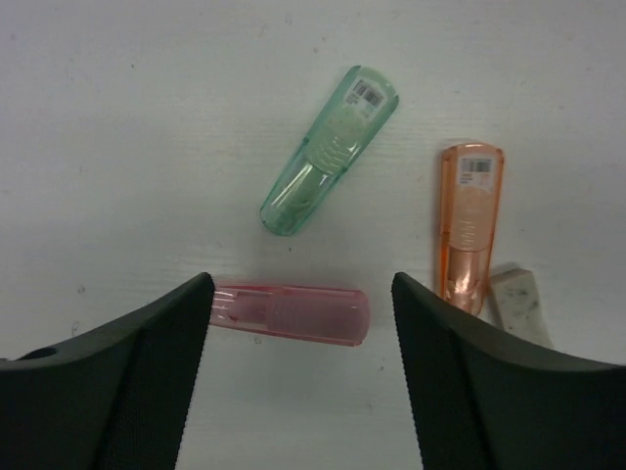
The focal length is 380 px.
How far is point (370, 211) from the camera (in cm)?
18.5
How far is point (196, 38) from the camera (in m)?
0.176
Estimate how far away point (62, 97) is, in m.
0.180
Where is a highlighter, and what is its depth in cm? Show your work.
Location: (364, 100)
Edges: (268, 228), (382, 76)
Size in the image = sqrt((382 - 268)^2 + (228 - 76)^2) = 190 px
Physical size: about 8.5 cm
Depth = focal length * physical size / size in the image = 380 * 8.5 / 190 = 17.0 cm
